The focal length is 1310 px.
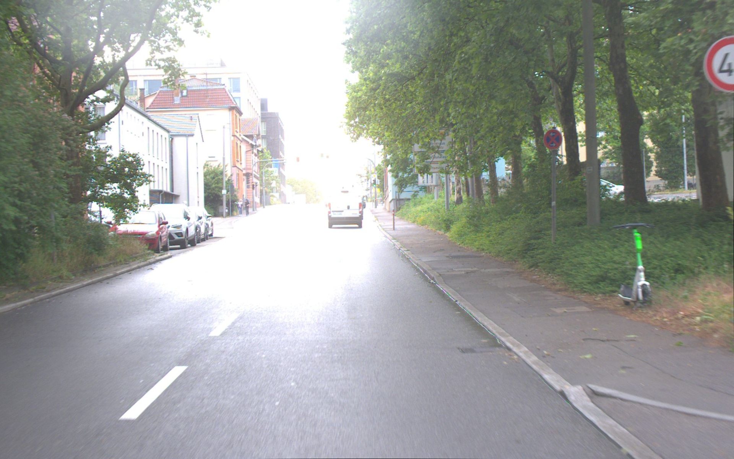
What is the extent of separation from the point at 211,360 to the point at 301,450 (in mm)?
4758

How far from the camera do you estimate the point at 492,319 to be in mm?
17243

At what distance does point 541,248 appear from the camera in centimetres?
2937

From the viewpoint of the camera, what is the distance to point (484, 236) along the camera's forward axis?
40.1 metres

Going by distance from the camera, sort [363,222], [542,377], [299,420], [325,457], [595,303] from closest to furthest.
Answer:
[325,457] → [299,420] → [542,377] → [595,303] → [363,222]

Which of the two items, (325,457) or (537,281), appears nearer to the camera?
(325,457)

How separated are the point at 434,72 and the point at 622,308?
70.1 feet

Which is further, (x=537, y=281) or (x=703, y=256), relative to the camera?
(x=537, y=281)

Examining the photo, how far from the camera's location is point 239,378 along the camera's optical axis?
11.5 m

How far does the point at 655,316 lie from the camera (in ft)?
53.8

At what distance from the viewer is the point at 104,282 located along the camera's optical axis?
2489cm

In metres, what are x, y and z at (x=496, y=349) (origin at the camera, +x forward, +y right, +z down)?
(14.09, 1.42, 1.34)

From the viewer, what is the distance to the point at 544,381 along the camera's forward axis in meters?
11.2

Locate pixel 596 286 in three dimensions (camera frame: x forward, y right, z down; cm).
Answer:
(2056, 364, 95)

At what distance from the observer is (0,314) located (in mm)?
17772

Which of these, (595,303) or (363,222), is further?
(363,222)

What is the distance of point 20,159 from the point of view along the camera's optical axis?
728 inches

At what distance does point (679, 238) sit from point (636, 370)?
436 inches

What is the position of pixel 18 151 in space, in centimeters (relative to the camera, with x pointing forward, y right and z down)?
(1828, -483, -102)

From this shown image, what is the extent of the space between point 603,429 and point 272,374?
388cm

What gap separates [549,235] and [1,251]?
12851 millimetres

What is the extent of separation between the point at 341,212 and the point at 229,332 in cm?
6120

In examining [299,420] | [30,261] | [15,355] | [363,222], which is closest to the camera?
[299,420]
